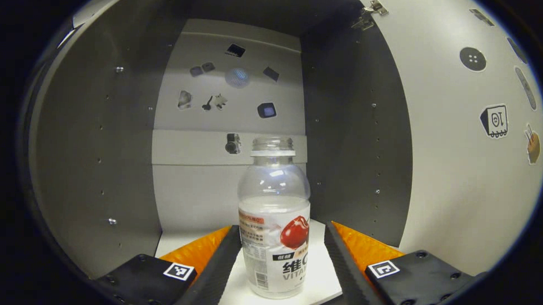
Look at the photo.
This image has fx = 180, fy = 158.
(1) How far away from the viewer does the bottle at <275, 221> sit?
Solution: 122 mm
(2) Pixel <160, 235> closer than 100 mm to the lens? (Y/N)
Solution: N
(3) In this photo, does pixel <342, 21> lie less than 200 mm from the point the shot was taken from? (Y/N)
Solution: N
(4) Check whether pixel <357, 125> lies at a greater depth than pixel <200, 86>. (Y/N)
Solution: N
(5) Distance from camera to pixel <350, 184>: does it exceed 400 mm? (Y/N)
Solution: N
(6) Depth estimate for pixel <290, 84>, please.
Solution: 421 mm
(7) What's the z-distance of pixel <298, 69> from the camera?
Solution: 436 mm
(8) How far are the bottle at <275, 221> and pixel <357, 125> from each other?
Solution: 242 mm
